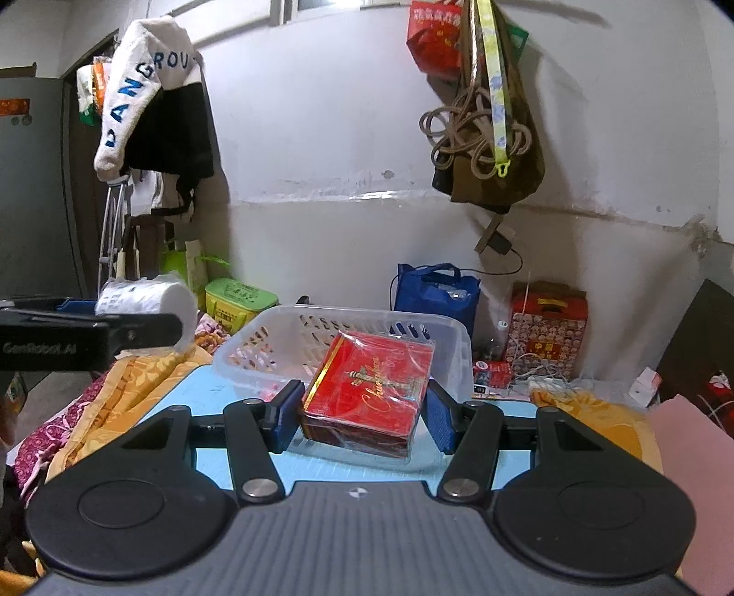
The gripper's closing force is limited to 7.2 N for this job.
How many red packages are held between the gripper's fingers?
Just one
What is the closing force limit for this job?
The closing force limit is 7.2 N.
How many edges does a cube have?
Twelve edges
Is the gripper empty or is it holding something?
Holding something
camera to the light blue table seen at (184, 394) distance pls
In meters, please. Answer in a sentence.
The distance between the lens and the light blue table seen at (184, 394) is 0.487 m.
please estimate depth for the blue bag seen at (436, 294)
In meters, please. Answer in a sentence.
In this image, the depth of the blue bag seen at (436, 294) is roughly 0.957 m.
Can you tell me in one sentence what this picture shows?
A black two-fingered gripper holds a shiny red package in front of a plastic basket on a light blue surface, in a cluttered room with pale walls.
